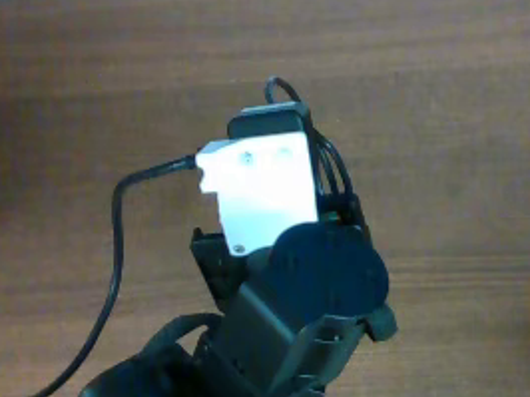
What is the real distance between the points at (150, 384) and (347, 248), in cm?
11.0
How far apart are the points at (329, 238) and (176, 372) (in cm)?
10.5
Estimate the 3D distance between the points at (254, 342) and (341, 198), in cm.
14.4
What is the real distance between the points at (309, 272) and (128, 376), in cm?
9.7
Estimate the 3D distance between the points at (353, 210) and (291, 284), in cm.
12.7
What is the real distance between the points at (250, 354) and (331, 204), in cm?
13.8
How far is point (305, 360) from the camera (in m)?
0.414
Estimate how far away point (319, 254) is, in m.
0.409
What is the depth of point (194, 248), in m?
0.522
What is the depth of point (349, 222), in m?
0.501
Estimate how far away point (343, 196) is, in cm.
51.4
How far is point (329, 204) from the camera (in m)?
0.512
